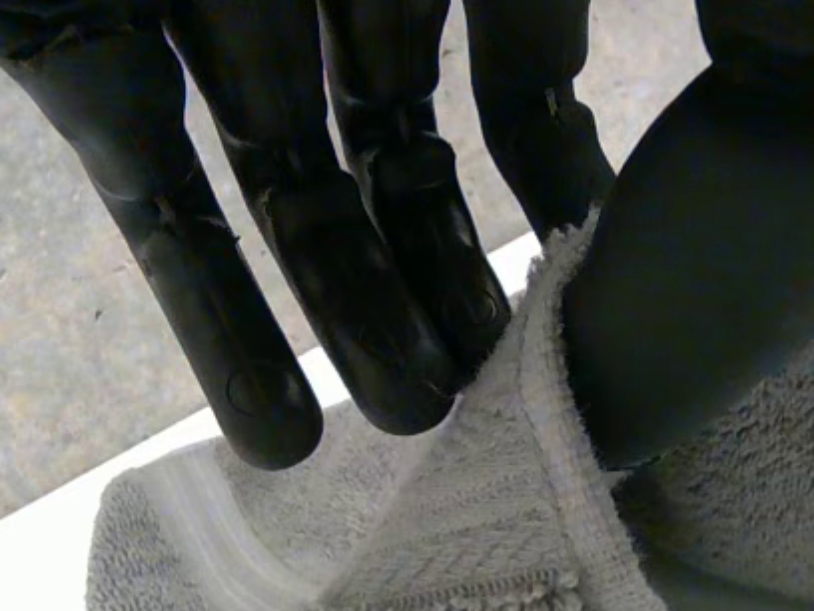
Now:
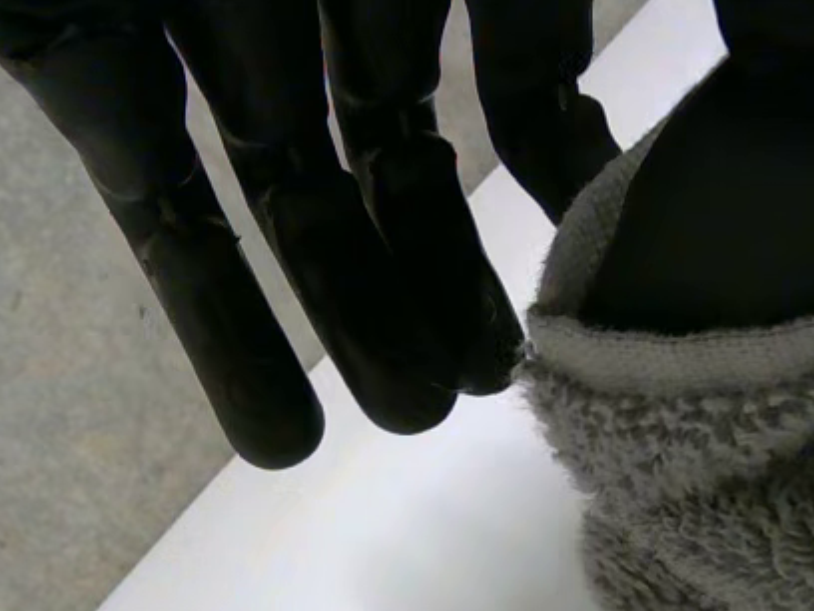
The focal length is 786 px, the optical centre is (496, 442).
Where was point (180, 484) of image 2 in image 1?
[80, 456]
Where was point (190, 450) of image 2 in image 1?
[99, 431]
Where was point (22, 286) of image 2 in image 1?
[9, 266]
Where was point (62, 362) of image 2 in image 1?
[19, 332]
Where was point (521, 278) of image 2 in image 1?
hidden
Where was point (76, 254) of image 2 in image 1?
[61, 255]
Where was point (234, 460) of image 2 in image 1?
[131, 450]
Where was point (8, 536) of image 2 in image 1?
out of view
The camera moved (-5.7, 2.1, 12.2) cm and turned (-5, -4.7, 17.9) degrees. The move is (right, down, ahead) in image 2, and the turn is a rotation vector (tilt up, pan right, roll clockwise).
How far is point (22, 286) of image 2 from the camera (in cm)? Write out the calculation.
Match in image 1: (9, 266)
Lens distortion: small
With the camera's turn undone = (9, 266) rotated by (5, 4.7, -17.9) degrees = (48, 349)
Shift in y = 349 - 286 = 63 px
Pixels from centre = 349 - 442 = -93 px
Depth = (focal length · move down - pixels from centre · move ahead) / shift = (786 · 2.1 - (-93) · 12.2) / 63 = (1650.6 - (-1134.6)) / 63 = 2785.2 / 63 = 44.2 cm
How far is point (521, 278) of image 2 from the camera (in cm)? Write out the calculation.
Match in image 1: hidden, so can't triangulate
Depth ≈ 40.6 cm
